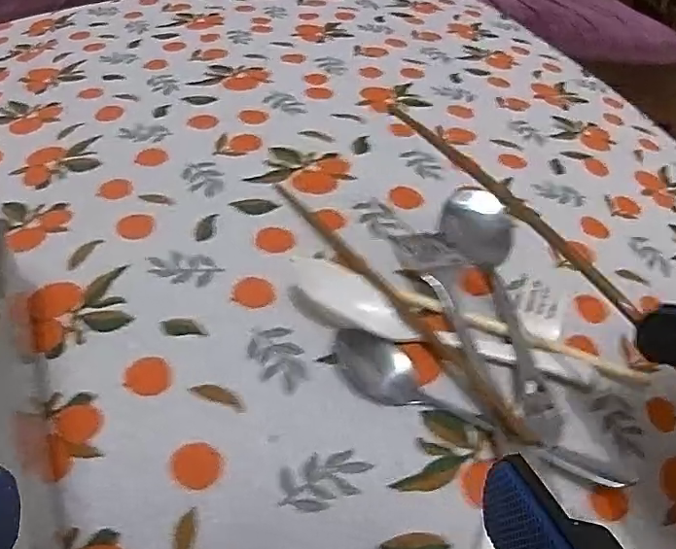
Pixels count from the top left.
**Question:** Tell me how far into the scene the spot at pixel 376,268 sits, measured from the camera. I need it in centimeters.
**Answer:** 30.9 cm

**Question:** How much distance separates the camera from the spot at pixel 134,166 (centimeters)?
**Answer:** 35.5 cm

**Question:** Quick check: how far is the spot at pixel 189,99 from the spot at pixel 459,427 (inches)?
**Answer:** 12.1 in

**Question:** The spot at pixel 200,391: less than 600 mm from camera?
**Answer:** Yes

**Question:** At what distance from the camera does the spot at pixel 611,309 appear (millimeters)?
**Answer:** 307 mm

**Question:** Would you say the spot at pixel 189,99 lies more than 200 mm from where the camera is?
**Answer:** Yes

